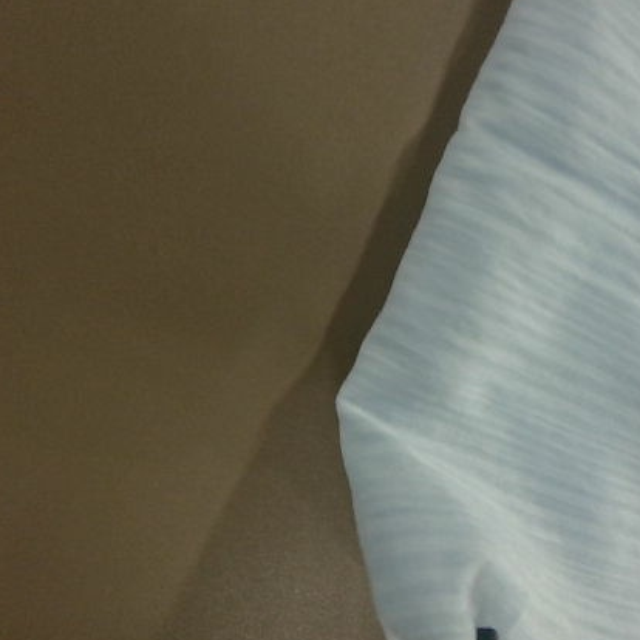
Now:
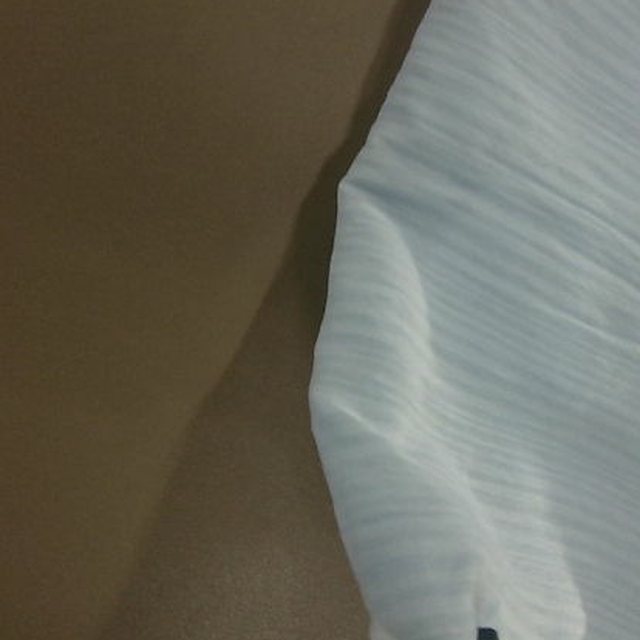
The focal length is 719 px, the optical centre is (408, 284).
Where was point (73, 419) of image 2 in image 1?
[140, 420]
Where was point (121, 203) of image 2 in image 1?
[195, 185]
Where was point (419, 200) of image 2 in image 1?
[514, 186]
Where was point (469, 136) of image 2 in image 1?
[569, 117]
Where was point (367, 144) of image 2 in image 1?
[460, 127]
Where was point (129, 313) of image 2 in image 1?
[201, 305]
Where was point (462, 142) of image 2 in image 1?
[562, 124]
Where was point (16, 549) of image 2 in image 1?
[77, 559]
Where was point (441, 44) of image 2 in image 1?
[542, 14]
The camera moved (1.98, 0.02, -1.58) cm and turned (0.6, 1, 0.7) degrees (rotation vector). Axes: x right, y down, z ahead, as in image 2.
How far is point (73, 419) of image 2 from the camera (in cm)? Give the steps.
In image 1: (140, 420)
Lens distortion: small
With the camera's turn undone = (140, 420) rotated by (-0.6, -1, -0.7) degrees = (127, 432)
Disparity in x = 127 - 73 = 54 px
Pixels from centre = 127 - 408 = -281 px
Depth = (focal length * move right - pixels from centre * move ahead) / disparity = (719 * 1.98 - (-281) * (-1.58)) / 54 = (1423.62 - 443.98) / 54 = 979.64 / 54 = 18.1 cm
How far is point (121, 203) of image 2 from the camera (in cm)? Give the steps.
In image 1: (195, 185)
Lens distortion: small
With the camera's turn undone = (195, 185) rotated by (-0.6, -1, -0.7) degrees = (180, 195)
Disparity in x = 180 - 121 = 59 px
Pixels from centre = 180 - 408 = -228 px
Depth = (focal length * move right - pixels from centre * move ahead) / disparity = (719 * 1.98 - (-228) * (-1.58)) / 59 = (1423.62 - 360.24) / 59 = 1063.38 / 59 = 18.0 cm
